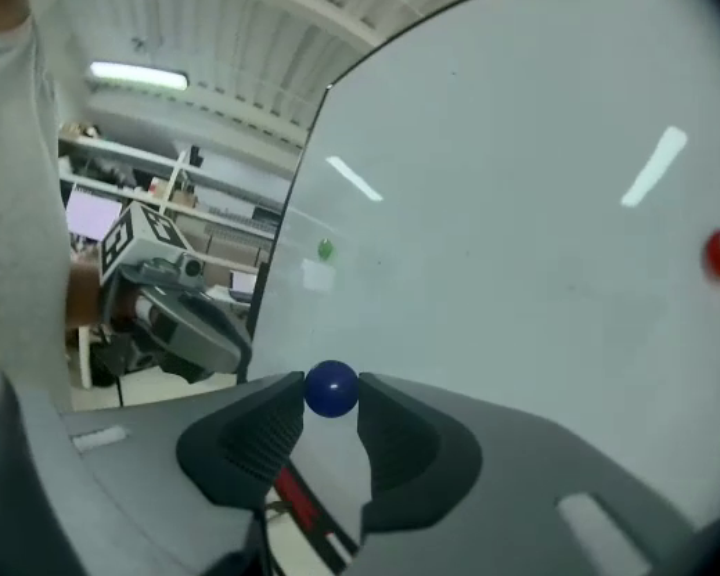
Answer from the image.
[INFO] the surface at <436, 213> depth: 194 millimetres
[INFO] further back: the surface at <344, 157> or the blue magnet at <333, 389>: the surface at <344, 157>
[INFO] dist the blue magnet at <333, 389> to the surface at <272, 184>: 4346 millimetres
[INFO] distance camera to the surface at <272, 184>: 3551 millimetres
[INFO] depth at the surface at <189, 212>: 1464 millimetres
